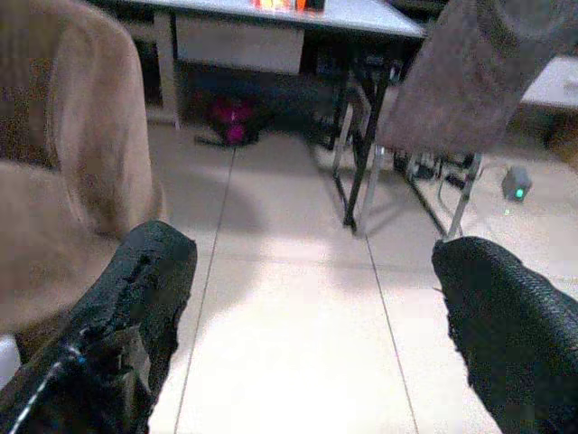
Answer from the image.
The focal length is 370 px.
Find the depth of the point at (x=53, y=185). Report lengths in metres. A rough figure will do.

0.83 metres

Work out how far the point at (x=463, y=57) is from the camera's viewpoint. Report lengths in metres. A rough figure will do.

0.90 metres

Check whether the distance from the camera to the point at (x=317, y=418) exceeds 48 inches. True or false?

false

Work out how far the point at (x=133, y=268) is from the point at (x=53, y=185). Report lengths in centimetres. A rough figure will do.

91 centimetres

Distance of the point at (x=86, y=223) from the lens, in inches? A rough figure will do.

27 inches

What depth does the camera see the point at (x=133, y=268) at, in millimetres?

72 millimetres

